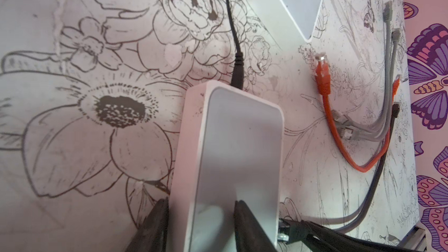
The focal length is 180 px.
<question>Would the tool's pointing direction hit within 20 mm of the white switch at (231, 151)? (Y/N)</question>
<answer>N</answer>
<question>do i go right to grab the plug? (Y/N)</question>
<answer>Y</answer>
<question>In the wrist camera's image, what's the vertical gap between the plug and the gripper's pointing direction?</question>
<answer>43 mm down</answer>
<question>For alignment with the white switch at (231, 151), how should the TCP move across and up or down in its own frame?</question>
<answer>17 mm right, 28 mm up</answer>
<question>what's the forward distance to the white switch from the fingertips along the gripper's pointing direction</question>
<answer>12 mm</answer>
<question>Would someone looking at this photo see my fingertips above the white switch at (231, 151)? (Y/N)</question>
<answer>N</answer>
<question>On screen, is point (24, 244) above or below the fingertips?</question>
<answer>below</answer>
